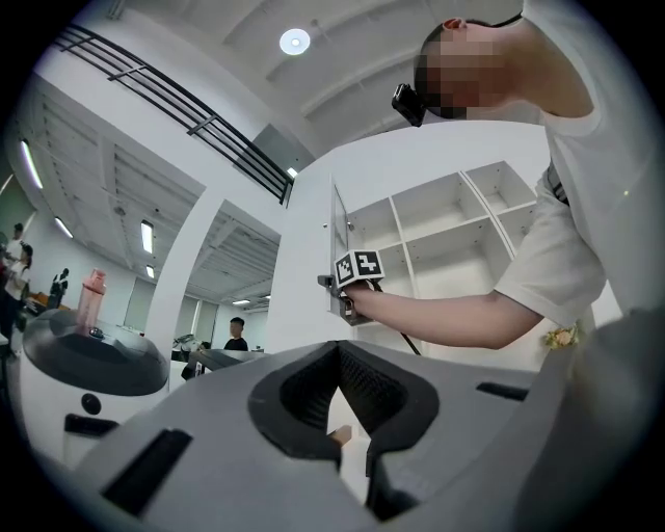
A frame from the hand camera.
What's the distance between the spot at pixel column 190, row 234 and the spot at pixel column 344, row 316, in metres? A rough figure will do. 1.40 m
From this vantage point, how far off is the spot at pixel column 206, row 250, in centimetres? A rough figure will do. 229 cm
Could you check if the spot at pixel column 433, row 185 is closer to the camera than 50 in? yes
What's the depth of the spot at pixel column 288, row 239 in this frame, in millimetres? 1752 mm
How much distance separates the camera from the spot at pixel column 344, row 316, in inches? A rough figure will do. 14 in
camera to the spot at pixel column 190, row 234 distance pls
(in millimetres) 1001 mm
